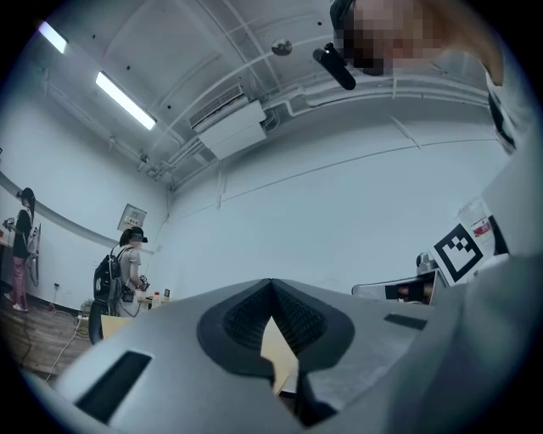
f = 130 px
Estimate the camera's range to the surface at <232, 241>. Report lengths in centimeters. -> 143
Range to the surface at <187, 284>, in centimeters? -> 147
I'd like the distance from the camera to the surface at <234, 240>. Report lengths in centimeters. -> 142
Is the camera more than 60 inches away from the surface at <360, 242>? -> no
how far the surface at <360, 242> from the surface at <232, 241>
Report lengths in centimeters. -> 128
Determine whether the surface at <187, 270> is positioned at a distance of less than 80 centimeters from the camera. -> no
